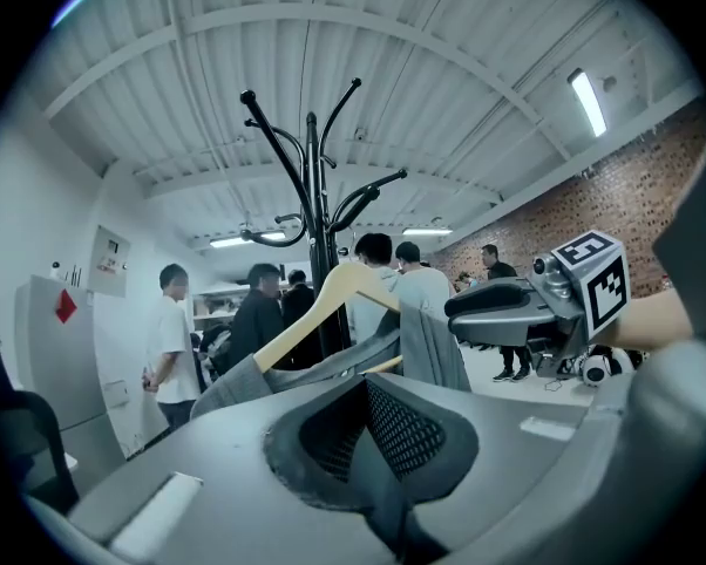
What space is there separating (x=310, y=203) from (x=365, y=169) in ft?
6.500

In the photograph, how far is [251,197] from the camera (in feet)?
6.792

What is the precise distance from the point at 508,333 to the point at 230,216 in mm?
3185

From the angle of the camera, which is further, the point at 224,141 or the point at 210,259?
the point at 210,259

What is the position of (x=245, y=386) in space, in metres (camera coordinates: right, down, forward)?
(-0.104, 0.100, 0.142)

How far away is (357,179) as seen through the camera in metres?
1.873

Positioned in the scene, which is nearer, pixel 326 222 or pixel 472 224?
pixel 326 222

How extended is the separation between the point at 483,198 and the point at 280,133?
3245 millimetres

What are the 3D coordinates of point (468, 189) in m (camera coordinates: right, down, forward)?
(1.763, -1.431, 2.220)

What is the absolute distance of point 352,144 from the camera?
5.091 feet

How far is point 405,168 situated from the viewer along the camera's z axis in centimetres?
195.2

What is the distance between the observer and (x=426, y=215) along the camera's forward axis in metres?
3.105

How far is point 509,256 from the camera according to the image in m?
2.456

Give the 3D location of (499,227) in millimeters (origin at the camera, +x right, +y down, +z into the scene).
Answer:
(2690, -1005, 2617)

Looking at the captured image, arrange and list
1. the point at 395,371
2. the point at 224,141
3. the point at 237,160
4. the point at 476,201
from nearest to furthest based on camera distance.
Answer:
1. the point at 395,371
2. the point at 224,141
3. the point at 237,160
4. the point at 476,201

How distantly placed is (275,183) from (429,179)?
79.51 inches

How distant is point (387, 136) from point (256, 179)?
1.447 meters

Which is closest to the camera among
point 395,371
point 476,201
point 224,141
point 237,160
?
point 395,371

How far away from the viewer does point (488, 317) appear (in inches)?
5.48

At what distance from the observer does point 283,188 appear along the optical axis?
2.041 metres

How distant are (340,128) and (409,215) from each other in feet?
7.074

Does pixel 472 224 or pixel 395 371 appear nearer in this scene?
pixel 395 371

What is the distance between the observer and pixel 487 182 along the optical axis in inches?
84.90
